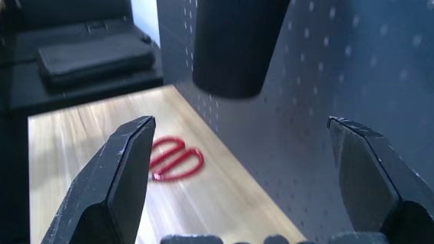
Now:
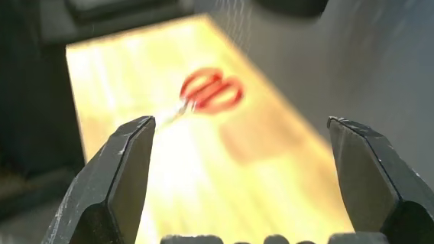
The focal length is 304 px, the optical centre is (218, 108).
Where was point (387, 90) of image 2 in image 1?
[329, 160]
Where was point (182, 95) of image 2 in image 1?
hidden
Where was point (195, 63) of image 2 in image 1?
[158, 131]
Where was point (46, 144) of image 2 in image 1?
[2, 217]
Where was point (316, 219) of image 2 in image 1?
out of view
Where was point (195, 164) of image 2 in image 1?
[150, 239]
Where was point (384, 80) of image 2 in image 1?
[326, 150]
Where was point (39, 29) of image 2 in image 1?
[8, 96]
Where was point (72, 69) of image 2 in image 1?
[32, 138]
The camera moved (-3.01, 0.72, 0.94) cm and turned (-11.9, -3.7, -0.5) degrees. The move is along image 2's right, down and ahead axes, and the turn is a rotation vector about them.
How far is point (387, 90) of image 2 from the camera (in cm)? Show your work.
Match in image 1: (329, 160)
Lens distortion: small
Without the rotation = (329, 160) rotated by (11.9, 3.7, 0.5) degrees = (350, 98)
Disparity in x = 350 - 387 = -37 px
Pixels from centre = 350 - 218 = 132 px
Depth = (focal length × move right - pixels from centre × move ahead) / disparity = (304 × (-3.01) - 132 × 0.94) / (-37) = (-915.04 - 124.08) / (-37) = -1039.12 / (-37) = 28.1 cm
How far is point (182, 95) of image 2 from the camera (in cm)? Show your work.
Match in image 1: hidden, so can't triangulate
Depth by eye ≈ 47.0 cm
